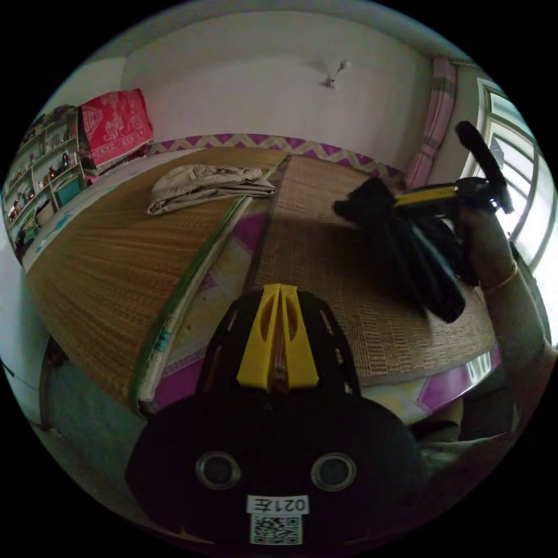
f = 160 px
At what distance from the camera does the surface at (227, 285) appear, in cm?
Roughly 30.2 cm
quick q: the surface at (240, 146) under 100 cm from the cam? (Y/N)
N
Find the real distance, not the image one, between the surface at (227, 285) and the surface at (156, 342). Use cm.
Roughly 16.1 cm
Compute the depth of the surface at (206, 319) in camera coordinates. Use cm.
Roughly 25.2 cm
